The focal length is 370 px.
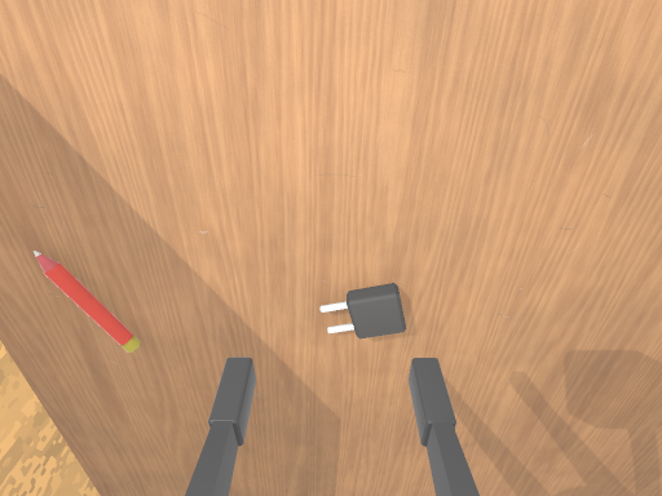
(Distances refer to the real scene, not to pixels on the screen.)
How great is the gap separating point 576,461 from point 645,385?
108mm

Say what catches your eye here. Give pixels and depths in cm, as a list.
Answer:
- plug (371, 311): 22.9 cm
- pen (88, 302): 23.9 cm

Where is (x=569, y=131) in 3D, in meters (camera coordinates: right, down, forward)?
(0.115, -0.056, 0.179)

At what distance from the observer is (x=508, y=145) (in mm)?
184

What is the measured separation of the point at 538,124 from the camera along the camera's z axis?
17.8cm

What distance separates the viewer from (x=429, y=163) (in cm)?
19.0

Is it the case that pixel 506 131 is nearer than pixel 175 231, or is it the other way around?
pixel 506 131

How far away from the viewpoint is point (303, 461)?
1.153 feet

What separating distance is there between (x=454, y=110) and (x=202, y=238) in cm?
15.3

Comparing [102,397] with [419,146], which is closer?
[419,146]

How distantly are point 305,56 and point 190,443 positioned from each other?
338mm

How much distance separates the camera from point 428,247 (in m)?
0.218

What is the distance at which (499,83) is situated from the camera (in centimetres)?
16.9

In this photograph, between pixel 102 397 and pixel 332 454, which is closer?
pixel 102 397

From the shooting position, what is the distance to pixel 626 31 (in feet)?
0.514

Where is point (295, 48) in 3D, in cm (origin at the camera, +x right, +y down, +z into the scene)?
(-1.6, -8.8, 16.4)

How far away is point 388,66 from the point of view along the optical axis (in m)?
0.167

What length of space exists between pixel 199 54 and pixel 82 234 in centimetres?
13.0
